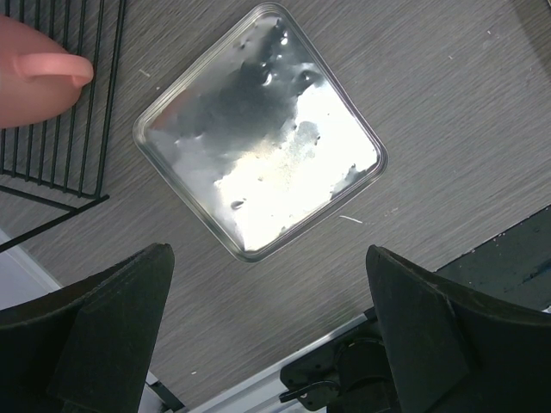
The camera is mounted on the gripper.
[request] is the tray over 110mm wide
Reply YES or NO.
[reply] YES
